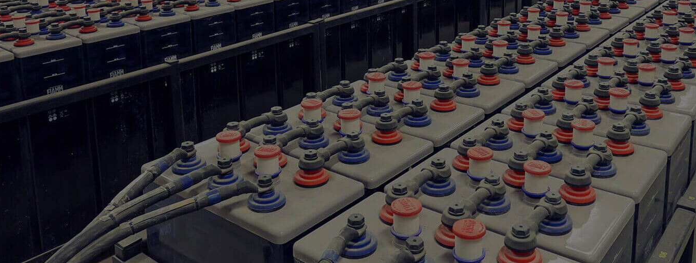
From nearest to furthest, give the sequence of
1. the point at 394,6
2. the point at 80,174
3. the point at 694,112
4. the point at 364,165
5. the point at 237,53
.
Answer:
the point at 364,165 → the point at 694,112 → the point at 80,174 → the point at 237,53 → the point at 394,6

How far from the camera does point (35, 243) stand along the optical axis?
291 centimetres

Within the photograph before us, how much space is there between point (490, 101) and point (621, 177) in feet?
1.78

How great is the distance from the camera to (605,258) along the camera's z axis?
1404mm

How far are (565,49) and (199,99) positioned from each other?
1803 millimetres

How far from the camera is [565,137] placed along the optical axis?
1.74m

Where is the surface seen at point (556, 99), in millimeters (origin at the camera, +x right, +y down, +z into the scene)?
(609, -94, 2074)

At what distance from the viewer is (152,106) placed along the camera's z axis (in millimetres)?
3274

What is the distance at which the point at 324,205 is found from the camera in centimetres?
141

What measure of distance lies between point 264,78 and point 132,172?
0.96m

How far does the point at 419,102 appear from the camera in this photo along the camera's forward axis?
1.86m

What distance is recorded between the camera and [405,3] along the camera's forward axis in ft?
15.7

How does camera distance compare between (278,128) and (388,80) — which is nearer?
(278,128)

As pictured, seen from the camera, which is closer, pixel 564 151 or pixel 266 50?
pixel 564 151

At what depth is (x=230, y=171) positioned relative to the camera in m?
1.48

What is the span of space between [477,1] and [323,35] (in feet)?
6.80

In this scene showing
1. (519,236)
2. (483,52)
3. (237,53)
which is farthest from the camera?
(237,53)

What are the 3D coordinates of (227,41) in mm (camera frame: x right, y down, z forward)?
(-627, -469, 3588)

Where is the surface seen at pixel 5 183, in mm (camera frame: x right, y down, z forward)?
(-1385, 211, 2732)

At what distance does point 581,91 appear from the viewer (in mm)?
2117

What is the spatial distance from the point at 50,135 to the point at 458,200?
6.69 feet

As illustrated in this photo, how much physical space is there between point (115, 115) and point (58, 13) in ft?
1.86

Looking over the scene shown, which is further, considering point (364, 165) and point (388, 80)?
point (388, 80)
